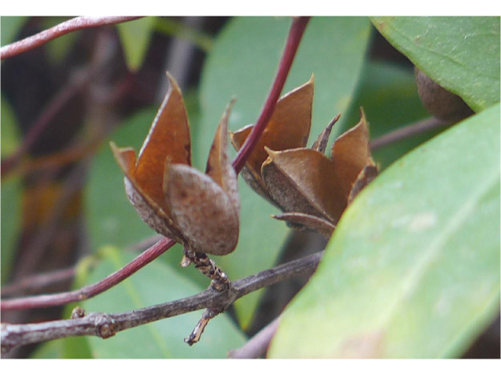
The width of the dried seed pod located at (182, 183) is 0.4 inches.
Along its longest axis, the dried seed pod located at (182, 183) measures 0.7 inches.
